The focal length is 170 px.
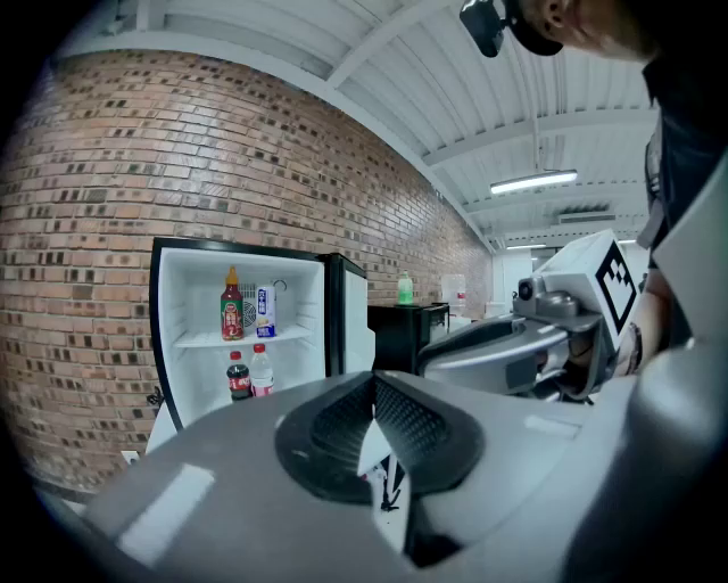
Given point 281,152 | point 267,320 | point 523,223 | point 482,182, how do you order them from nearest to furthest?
point 267,320 → point 281,152 → point 482,182 → point 523,223

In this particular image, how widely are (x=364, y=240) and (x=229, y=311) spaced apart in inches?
35.03

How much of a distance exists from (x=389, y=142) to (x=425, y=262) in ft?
3.936

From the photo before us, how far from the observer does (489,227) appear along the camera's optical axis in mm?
3833

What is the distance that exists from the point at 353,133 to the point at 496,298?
571.9cm

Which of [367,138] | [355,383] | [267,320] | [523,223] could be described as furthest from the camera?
[523,223]

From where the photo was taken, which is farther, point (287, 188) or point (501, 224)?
point (501, 224)

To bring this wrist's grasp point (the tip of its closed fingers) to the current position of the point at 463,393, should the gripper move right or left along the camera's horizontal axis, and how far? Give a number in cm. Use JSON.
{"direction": "right", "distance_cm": 3.6}

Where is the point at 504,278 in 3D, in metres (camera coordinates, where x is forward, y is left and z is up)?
(4.588, -4.282, 0.334)

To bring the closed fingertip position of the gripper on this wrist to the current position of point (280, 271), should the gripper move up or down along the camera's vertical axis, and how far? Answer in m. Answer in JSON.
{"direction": "up", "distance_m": 0.108}

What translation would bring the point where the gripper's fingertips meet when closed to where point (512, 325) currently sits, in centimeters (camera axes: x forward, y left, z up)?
(1.7, -12.2, 2.1)

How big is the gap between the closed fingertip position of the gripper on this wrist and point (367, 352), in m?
0.665

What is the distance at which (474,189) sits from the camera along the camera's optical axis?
98.13 inches

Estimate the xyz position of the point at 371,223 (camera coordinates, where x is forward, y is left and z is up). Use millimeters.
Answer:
(1134, -21, 448)

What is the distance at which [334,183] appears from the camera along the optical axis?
0.923 metres

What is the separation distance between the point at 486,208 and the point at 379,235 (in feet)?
9.558

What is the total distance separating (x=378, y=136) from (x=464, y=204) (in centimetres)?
263.7

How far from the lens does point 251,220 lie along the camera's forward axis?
63.3cm

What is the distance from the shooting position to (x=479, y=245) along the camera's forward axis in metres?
3.665

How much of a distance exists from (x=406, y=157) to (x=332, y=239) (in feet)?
4.352

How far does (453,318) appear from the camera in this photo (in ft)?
5.232

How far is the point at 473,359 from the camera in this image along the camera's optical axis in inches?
3.71

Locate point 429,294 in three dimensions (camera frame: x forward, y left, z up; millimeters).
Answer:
(1723, -632, -55)

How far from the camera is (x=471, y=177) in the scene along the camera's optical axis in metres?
2.176

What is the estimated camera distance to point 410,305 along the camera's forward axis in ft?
2.975

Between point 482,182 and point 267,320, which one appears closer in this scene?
point 267,320

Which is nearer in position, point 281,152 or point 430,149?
point 281,152
